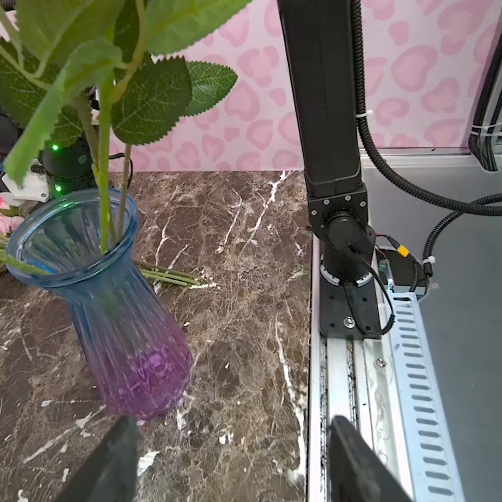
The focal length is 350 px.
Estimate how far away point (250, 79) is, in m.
0.669
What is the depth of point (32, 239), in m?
0.276
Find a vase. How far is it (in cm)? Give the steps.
Position in the image: (134, 343)
Opposite edges: (58, 198), (140, 418)
Apparent size = sqrt((140 - 58)^2 + (418 - 198)^2) = 235 px
Actual size: about 22.0 cm
Depth = focal length * actual size / apparent size = 350 * 22.0 / 235 = 32.8 cm
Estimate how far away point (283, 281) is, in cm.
49.1
